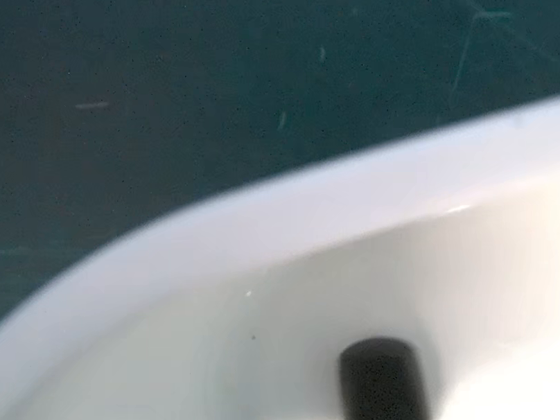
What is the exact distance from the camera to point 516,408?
10.2 centimetres

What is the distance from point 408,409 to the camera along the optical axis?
0.319ft

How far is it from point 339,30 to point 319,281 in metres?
0.051

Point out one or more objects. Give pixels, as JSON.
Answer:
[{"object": "white shallow plastic storage box", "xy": [181, 223]}]

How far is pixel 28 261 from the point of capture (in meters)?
0.119

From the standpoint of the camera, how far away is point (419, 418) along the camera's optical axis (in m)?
0.098

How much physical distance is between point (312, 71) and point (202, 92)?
0.023m

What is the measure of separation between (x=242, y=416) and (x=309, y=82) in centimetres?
7.3

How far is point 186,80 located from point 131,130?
0.015m

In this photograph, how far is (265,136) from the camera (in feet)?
0.337

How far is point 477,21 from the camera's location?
88mm

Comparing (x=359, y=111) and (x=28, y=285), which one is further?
(x=28, y=285)

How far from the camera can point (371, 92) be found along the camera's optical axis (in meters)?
0.096

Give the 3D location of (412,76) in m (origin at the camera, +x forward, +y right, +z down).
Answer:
(0.094, 0.028, -0.026)

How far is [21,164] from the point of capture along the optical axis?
0.114m

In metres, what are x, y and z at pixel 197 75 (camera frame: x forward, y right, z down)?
(0.103, -0.015, -0.026)

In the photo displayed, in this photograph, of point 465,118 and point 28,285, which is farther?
point 28,285
